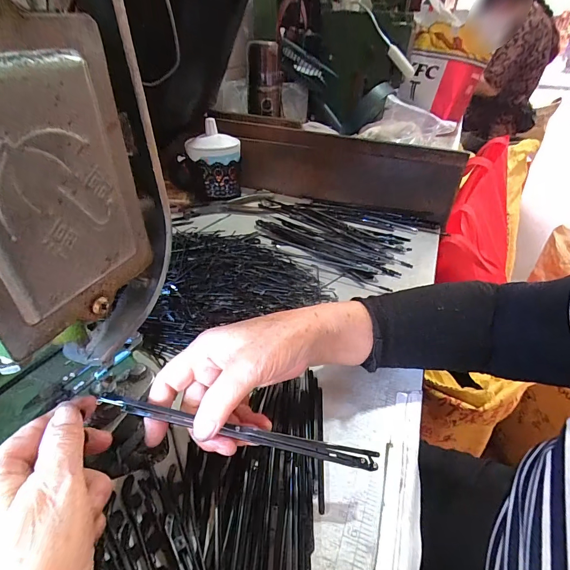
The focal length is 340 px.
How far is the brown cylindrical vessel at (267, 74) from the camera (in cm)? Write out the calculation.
Edge pixels: (264, 40), (264, 115)
Actual size ~ 14.0 cm
Apparent size = 115 - 40 = 75 px
Depth = focal length * actual size / apparent size = 340 * 14.0 / 75 = 63.5 cm
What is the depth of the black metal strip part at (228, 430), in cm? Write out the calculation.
Edge pixels: (98, 401), (376, 462)
Actual size ~ 19.0 cm
Apparent size = sqrt((376 - 98)**2 + (462 - 401)**2) = 285 px
Depth = focal length * actual size / apparent size = 340 * 19.0 / 285 = 22.7 cm
